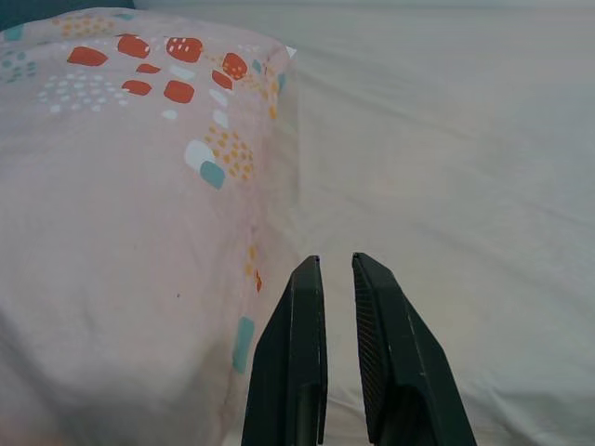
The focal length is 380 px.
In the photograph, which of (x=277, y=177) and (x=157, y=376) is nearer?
(x=157, y=376)

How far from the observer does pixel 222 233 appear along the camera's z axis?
0.835 feet

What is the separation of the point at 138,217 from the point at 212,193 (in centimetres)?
5.6

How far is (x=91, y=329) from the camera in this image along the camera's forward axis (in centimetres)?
18.3

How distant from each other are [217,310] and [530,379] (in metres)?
0.230

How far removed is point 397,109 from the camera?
53.8 centimetres

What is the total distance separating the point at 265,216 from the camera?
379 mm

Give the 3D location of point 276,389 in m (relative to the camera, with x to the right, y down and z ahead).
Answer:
(-0.004, 0.031, 0.068)

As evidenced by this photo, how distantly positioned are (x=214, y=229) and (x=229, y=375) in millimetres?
92

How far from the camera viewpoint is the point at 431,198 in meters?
0.407

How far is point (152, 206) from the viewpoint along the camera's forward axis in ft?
0.758

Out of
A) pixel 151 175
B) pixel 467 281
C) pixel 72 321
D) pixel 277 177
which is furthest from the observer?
pixel 277 177

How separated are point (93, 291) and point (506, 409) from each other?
10.91 inches

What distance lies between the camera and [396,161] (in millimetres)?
455

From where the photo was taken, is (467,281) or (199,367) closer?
(199,367)

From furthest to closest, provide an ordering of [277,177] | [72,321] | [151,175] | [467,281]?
[277,177] → [467,281] → [151,175] → [72,321]

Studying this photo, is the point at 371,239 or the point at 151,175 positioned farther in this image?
the point at 371,239

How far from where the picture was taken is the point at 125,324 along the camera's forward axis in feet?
0.622

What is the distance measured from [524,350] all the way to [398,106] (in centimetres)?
37.0

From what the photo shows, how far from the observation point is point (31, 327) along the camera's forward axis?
175 mm

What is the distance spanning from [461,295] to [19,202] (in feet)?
1.066

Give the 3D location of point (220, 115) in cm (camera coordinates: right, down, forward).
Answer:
(-6.5, -8.9, 32.3)

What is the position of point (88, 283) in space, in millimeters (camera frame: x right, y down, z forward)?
(-106, 33, 192)
